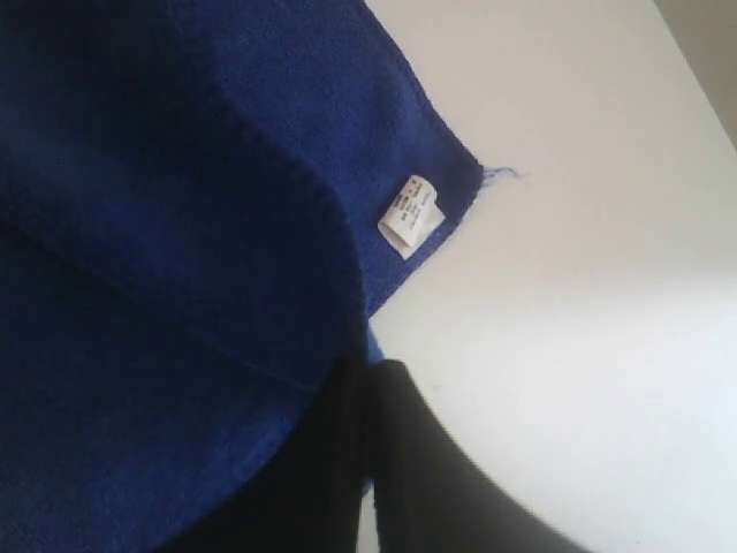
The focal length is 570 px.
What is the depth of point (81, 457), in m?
0.133
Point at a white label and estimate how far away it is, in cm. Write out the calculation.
Position in the image: (411, 212)
Endpoints: (393, 200), (431, 234)
Apparent size = √((431 - 393)² + (234 - 200)²) = 51 px
Actual size ≈ 1.9 cm
Distance from the camera = focal length × actual size / apparent size = 570 × 1.9 / 51 = 21.2 cm
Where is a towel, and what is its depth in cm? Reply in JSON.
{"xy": [151, 255], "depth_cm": 15.0}
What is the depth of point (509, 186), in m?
0.239
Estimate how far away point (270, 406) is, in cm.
15.7
